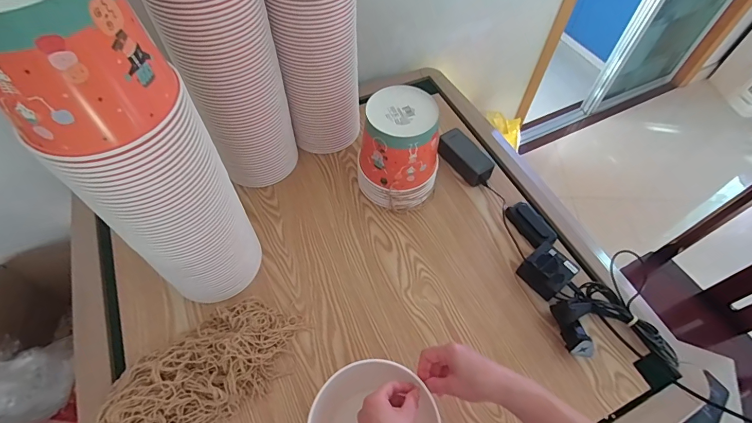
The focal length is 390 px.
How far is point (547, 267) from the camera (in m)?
0.68
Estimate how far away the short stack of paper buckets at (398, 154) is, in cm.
76.5
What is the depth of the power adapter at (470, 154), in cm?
84.9
